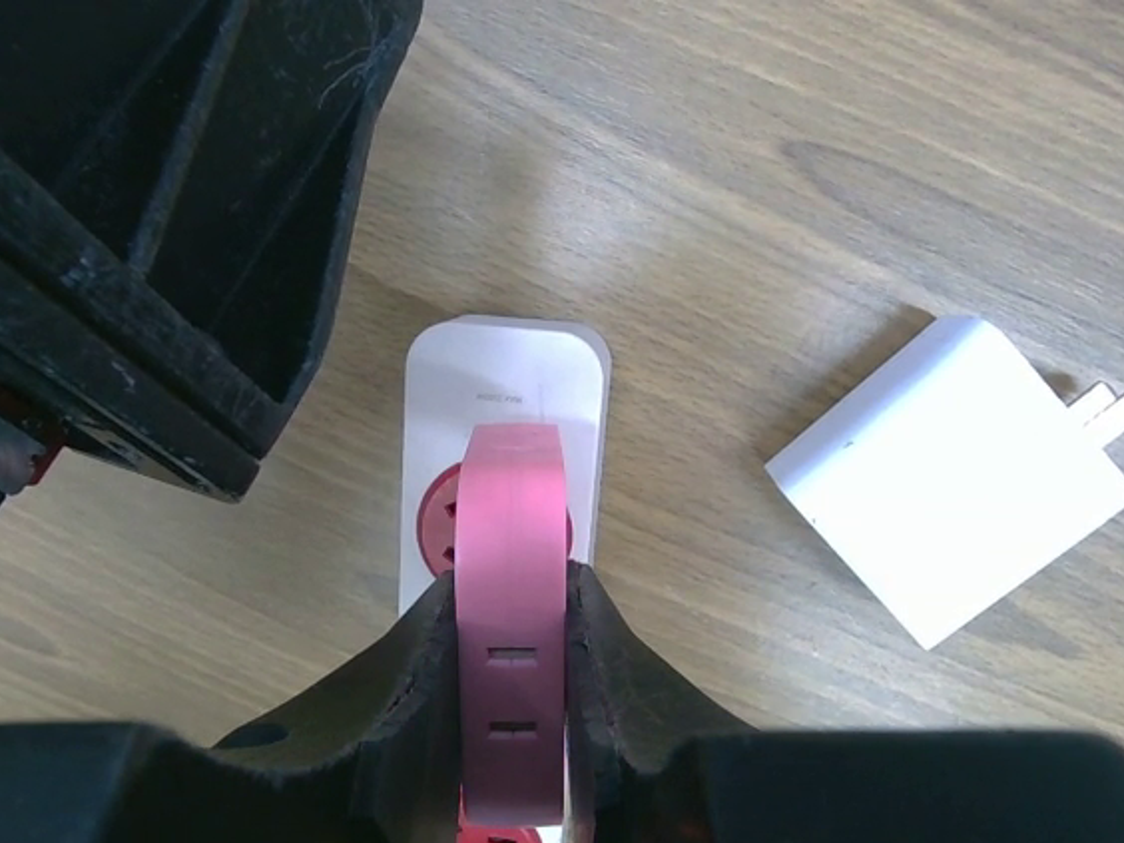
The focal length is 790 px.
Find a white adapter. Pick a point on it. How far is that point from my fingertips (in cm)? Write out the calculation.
Where the fingertips would meet: pixel (517, 586), depth ≈ 14.9 cm
White adapter: pixel (951, 477), depth ≈ 17.0 cm
Ahead = object depth − fingertip depth = 17.0 − 14.9 = 2.1 cm
Right of the fingertips ≈ 9.3 cm
Down from the fingertips ≈ -2.1 cm
Distance = √(ahead² + right² + down²) = √(2.1² + 9.3² + (-2.1)²) = 9.8 cm
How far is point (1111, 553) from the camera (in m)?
0.200
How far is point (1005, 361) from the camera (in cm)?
16.3
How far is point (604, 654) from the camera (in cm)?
10.0
